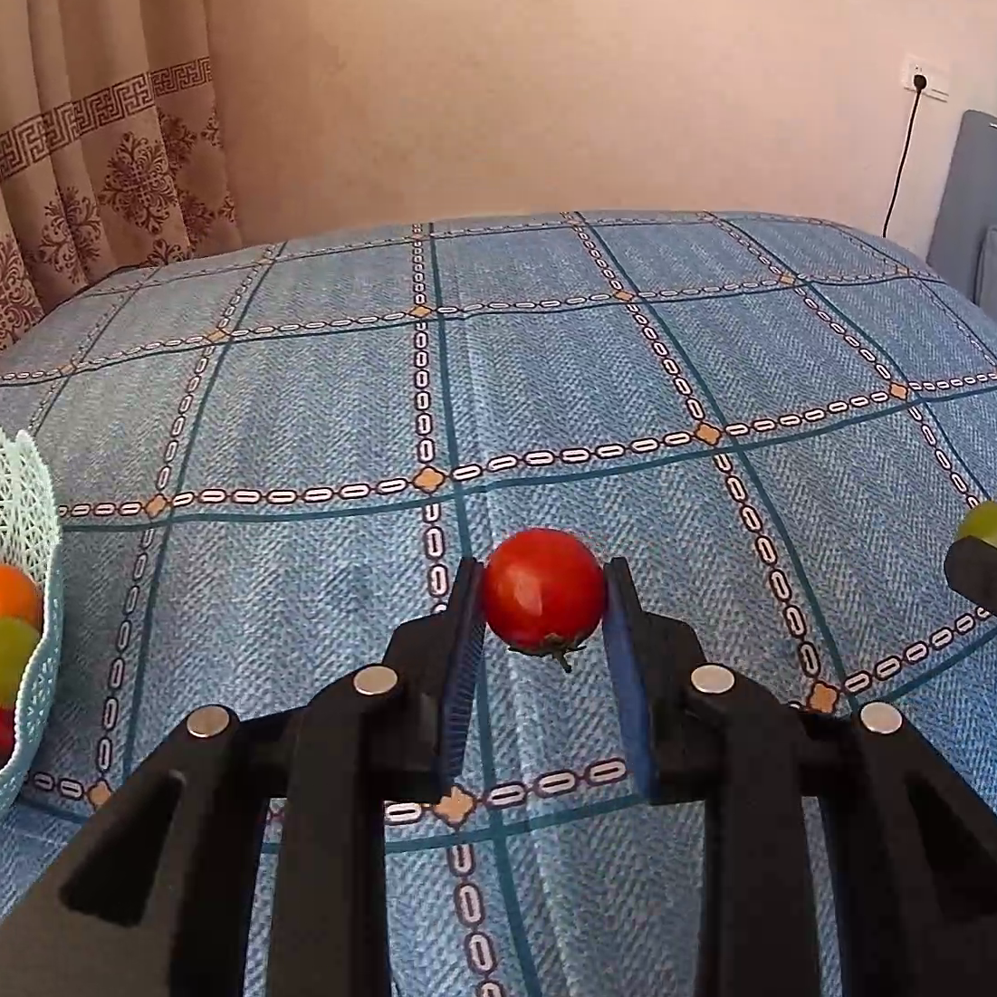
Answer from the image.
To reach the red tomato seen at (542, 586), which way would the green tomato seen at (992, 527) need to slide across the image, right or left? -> left
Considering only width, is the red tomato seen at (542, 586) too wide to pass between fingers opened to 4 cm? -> no
